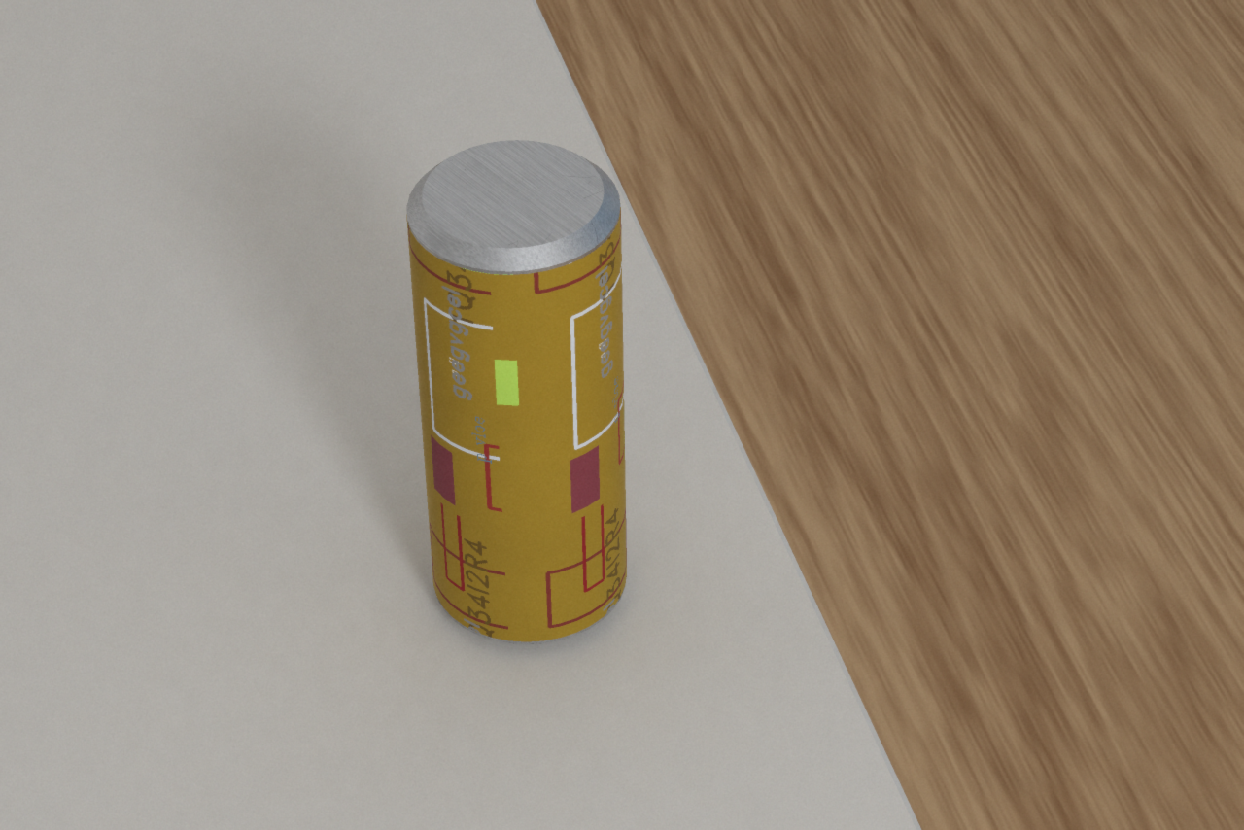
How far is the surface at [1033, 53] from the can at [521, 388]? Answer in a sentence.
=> It's about 145.9 centimeters.
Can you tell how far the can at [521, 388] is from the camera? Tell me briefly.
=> 76.7 centimeters, roughly.
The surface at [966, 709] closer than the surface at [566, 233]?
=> No
